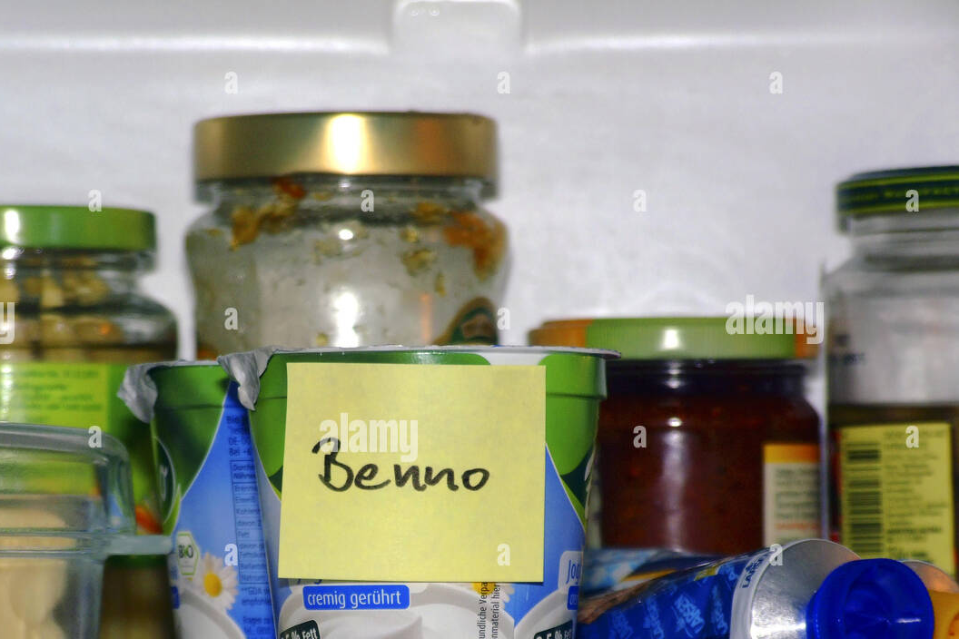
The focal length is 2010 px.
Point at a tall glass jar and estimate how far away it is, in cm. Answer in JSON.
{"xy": [34, 361], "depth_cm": 46.7}
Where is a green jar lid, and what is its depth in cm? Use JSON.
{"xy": [10, 228], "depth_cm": 47.5}
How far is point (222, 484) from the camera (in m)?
0.44
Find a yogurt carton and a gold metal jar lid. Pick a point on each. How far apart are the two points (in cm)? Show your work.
Yogurt carton: pixel (432, 620), depth ≈ 40.4 cm
Gold metal jar lid: pixel (346, 145), depth ≈ 46.0 cm
Offset in the image plane ≈ 10.6 cm
Depth offset = 46.0 - 40.4 = 5.6 cm
Distance = √(offset in the image plane² + depth offset²) = √(10.6² + 5.6²) = 12.0 cm
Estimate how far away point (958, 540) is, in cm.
47.1
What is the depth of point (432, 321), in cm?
46.8
